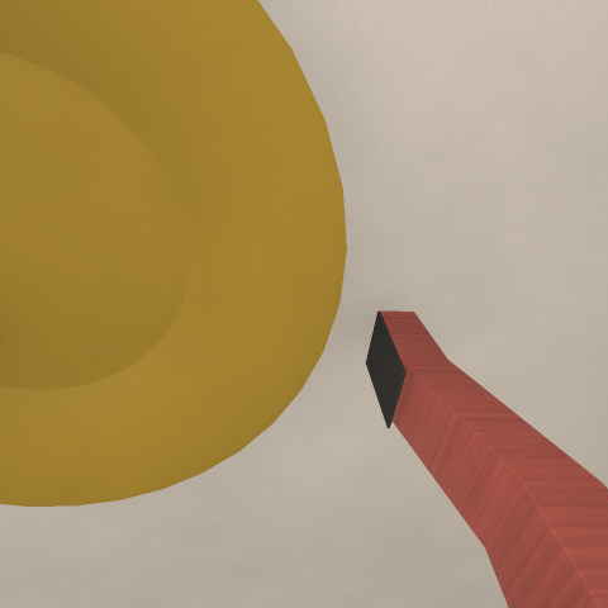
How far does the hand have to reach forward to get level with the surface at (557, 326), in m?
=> Around 0.006 meters
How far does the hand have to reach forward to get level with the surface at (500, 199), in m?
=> Around 0.007 meters
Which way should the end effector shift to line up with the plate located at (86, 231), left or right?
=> Left
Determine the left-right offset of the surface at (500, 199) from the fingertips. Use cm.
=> Right: 7.2 centimeters
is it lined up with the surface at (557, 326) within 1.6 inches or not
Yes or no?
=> No
